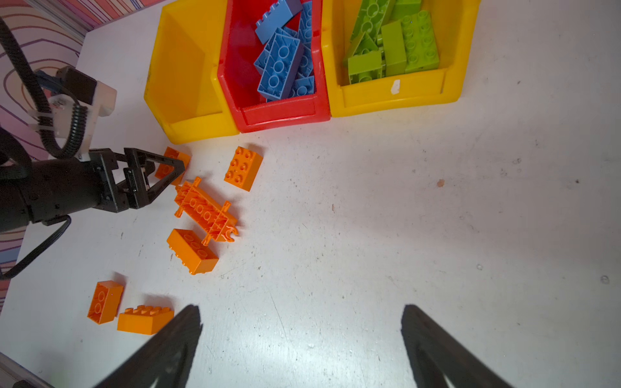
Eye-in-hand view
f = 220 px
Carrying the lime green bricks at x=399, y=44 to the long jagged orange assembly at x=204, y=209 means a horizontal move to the left in the frame.
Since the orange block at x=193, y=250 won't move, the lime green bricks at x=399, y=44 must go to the left in the image to meet it.
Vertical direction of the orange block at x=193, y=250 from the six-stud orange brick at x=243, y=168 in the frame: down
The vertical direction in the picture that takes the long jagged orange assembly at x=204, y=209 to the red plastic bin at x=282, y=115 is up.
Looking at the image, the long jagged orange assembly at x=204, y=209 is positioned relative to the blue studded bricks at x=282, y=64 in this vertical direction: down.
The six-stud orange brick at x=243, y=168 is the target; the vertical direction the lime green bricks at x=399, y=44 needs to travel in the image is down.
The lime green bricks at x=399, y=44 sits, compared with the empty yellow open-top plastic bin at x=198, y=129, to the right in the photo.
